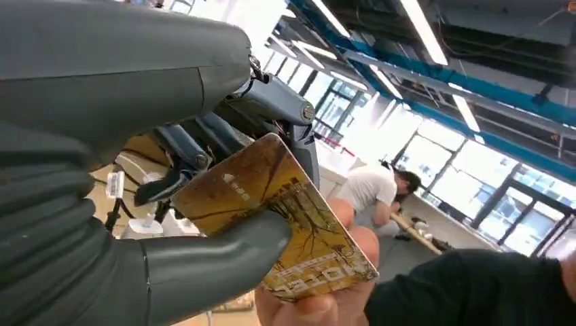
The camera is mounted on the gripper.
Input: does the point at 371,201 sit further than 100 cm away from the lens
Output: Yes.
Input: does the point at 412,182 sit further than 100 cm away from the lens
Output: Yes.
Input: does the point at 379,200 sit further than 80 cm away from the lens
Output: Yes.
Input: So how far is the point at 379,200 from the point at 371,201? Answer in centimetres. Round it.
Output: 5 cm.
